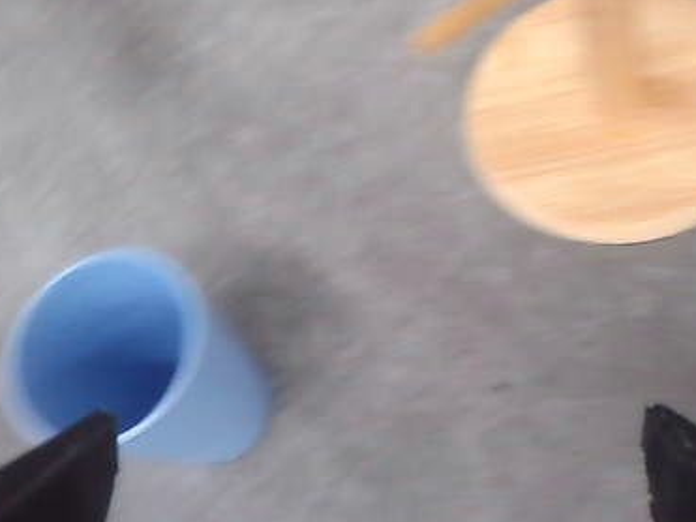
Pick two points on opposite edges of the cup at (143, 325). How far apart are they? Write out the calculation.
True size: about 7.9 cm
Opposite edges: (127, 451), (153, 254)
Size in the image = sqrt((153 - 127)^2 + (451 - 254)^2) = 199 px
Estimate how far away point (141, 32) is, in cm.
55.2
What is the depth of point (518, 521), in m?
0.369
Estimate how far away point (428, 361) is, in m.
0.410
